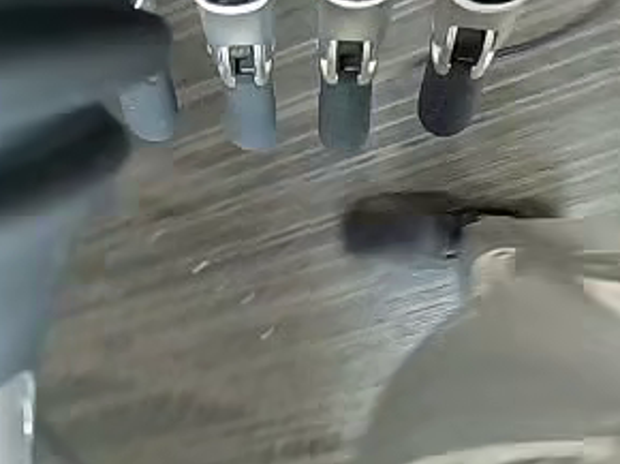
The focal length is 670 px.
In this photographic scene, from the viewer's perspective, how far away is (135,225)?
0.65 m

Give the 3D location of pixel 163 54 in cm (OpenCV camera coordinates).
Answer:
(-1.6, -2.0, 7.4)

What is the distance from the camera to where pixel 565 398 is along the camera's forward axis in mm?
238

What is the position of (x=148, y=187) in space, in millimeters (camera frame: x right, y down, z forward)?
(-156, -43, 638)

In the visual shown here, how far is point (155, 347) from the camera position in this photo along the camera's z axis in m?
0.67

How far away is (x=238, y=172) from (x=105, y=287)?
182mm

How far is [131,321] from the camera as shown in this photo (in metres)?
0.67

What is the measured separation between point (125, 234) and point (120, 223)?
0.01 meters

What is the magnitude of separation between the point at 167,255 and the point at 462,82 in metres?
0.49

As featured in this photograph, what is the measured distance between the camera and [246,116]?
8.74 inches

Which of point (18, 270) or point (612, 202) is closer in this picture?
point (18, 270)

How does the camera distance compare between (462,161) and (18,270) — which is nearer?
(18,270)

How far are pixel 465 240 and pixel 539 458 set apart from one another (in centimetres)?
38.0

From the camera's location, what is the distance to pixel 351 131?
218mm

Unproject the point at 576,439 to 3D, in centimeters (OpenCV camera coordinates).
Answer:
(7.9, 6.2, 20.8)

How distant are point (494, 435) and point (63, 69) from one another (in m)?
0.20

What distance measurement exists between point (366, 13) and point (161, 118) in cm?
7.6

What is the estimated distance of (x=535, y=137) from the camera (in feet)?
1.89

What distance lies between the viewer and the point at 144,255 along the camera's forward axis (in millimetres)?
652

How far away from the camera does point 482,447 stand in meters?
0.22
